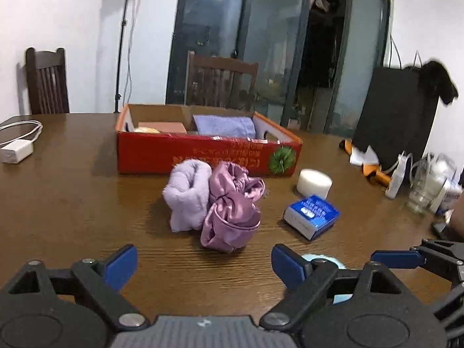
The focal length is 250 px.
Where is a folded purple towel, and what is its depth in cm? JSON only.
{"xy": [225, 127], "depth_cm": 55.2}
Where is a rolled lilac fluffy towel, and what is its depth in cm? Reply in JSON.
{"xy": [189, 195], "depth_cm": 25.8}
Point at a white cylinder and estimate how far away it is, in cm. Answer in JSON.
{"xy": [315, 183], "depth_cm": 37.9}
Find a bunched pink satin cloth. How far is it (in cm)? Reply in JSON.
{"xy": [233, 215], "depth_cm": 25.0}
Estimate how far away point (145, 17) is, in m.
1.541
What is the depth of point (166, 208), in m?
0.314
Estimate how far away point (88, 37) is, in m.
1.317
